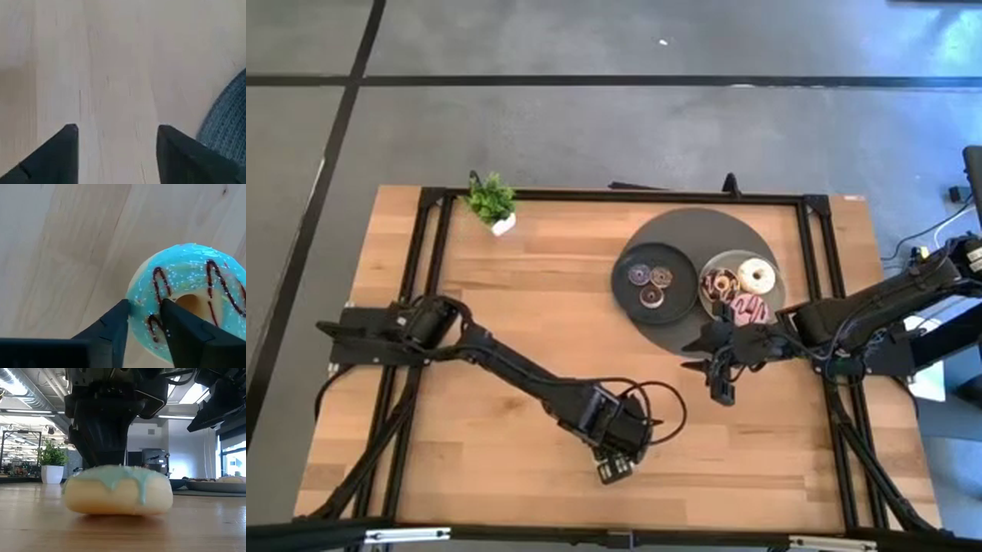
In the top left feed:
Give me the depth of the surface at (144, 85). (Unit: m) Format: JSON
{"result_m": 0.269}
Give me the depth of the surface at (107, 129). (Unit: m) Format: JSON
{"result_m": 0.249}
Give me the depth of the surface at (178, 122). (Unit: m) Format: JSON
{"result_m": 0.254}
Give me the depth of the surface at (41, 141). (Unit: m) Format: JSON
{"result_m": 0.242}
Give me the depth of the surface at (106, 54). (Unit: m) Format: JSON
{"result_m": 0.283}
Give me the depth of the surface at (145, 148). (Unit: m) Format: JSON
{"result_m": 0.243}
